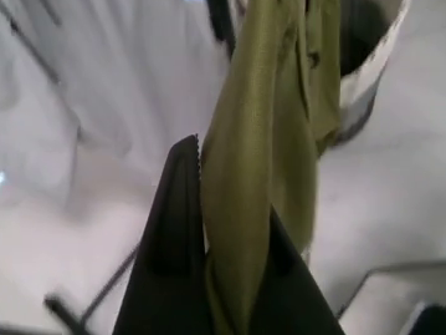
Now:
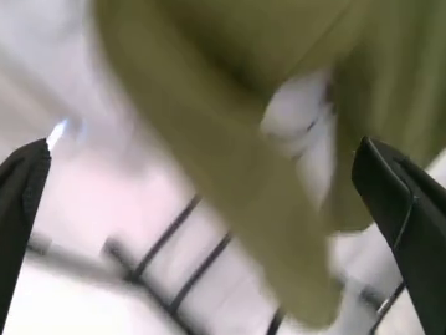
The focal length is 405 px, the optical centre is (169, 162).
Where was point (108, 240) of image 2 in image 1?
[48, 297]
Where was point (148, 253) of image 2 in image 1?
[90, 305]
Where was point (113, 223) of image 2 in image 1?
[55, 273]
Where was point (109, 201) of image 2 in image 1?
[51, 252]
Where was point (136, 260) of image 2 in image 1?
[77, 314]
